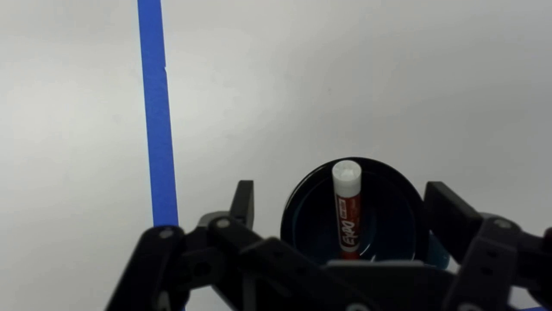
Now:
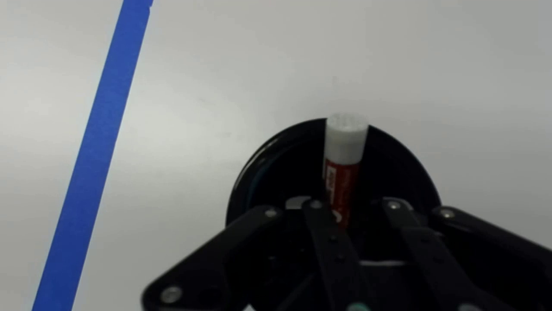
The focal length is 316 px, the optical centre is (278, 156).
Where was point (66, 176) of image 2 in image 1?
[148, 223]
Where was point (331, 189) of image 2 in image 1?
[344, 210]
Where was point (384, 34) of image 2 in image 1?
[365, 38]
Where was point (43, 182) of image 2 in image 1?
[134, 230]
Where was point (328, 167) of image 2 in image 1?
[339, 199]
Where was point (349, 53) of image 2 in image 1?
[338, 65]
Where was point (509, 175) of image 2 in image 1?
[487, 138]
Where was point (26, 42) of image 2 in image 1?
[81, 125]
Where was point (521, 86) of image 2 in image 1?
[491, 56]
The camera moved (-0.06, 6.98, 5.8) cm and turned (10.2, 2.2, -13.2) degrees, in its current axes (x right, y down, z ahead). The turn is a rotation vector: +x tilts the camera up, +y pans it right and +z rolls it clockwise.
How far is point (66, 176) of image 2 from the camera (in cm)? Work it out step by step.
Match in image 1: (148, 223)
Lens distortion: small
Corrected for the turn = (148, 223) rotated by (-10.2, -2.2, 13.2) degrees = (108, 250)
Parallax in y = 250 - 176 = 74 px
Pixels from centre = 250 - 156 = 94 px
Depth = (focal length · move down - pixels from centre · move ahead) / parallax = (316 · 6.98 - 94 · 5.8) / 74 = (2205.68 - 545.2) / 74 = 1660.48 / 74 = 22.4 cm
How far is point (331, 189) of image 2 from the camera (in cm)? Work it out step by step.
Match in image 1: (344, 210)
Lens distortion: small
Corrected for the turn = (344, 210) rotated by (-10.2, -2.2, 13.2) degrees = (313, 283)
Parallax in y = 283 - 189 = 94 px
Pixels from centre = 283 - 156 = 127 px
Depth = (focal length · move down - pixels from centre · move ahead) / parallax = (316 · 6.98 - 127 · 5.8) / 94 = (2205.68 - 736.6) / 94 = 1469.08 / 94 = 15.6 cm
